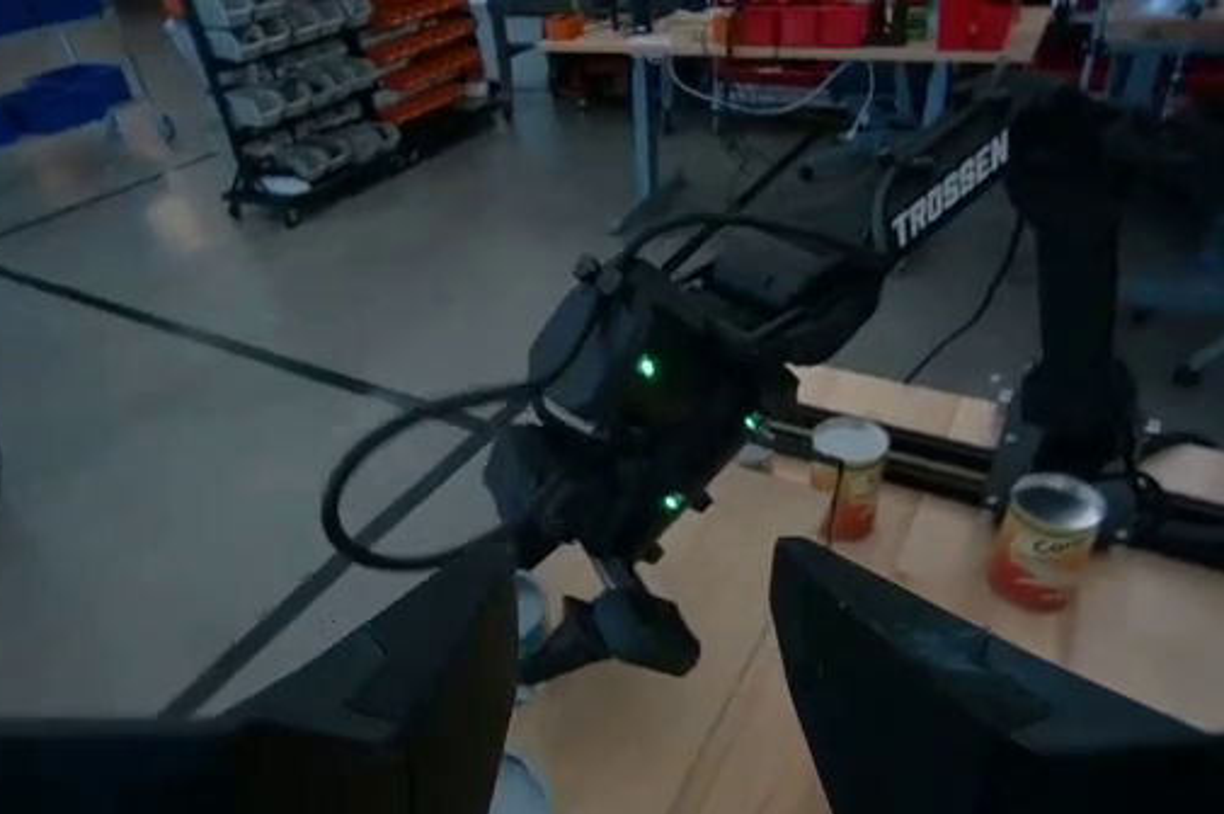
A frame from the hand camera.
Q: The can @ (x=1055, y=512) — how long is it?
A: roughly 11.7cm
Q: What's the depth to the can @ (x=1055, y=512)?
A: roughly 63.3cm
